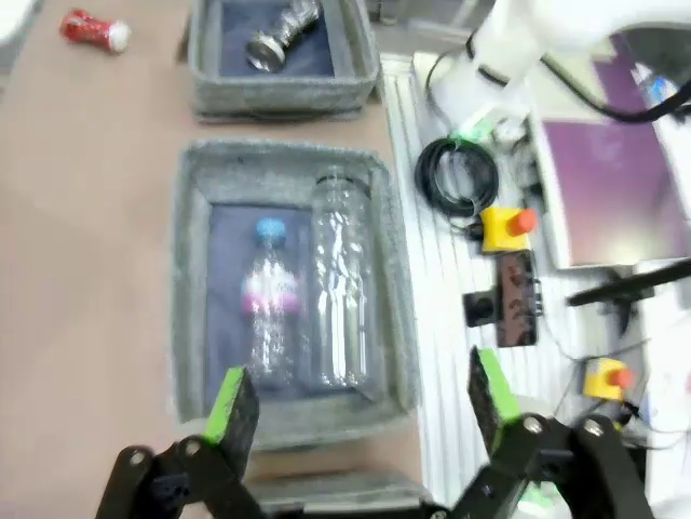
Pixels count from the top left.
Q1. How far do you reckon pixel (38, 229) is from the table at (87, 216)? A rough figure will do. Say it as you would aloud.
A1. seven centimetres

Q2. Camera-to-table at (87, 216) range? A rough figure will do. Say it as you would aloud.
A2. forty centimetres

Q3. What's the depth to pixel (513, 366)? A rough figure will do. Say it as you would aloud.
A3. sixty-three centimetres

